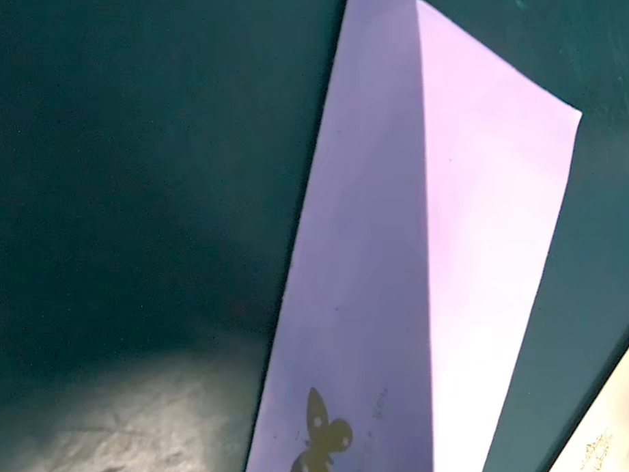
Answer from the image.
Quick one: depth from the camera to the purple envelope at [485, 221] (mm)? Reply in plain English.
The depth is 154 millimetres.
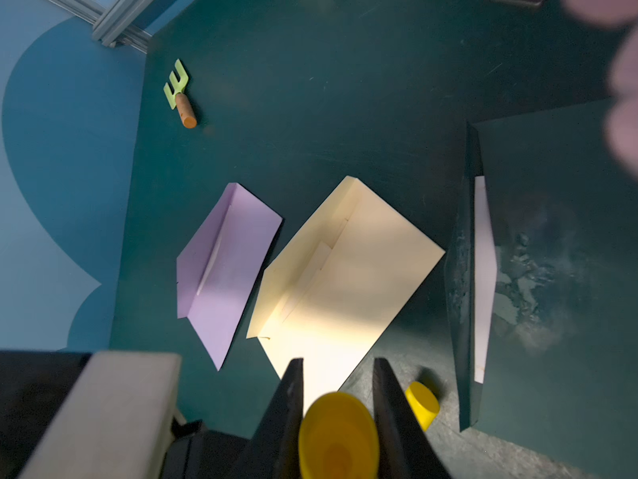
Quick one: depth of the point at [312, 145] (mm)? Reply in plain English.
The depth is 318 millimetres.
